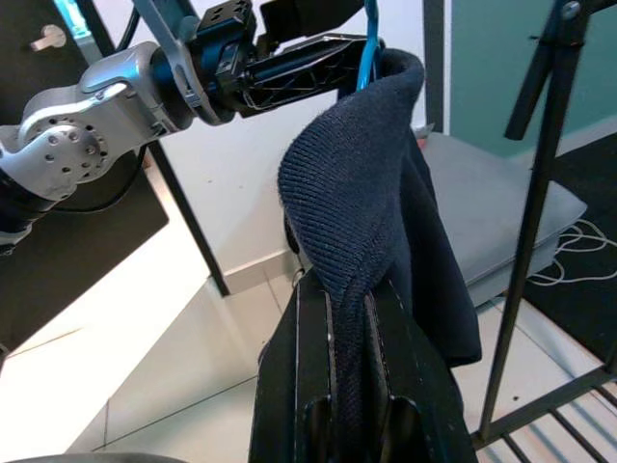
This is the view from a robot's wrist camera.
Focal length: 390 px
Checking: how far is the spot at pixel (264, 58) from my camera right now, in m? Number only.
0.21
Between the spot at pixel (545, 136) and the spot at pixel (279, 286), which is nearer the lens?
spot at pixel (545, 136)
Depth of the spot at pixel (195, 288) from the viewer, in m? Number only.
1.29
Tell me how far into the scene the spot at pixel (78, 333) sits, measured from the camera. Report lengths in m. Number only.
1.23
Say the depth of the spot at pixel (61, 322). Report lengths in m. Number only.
1.29
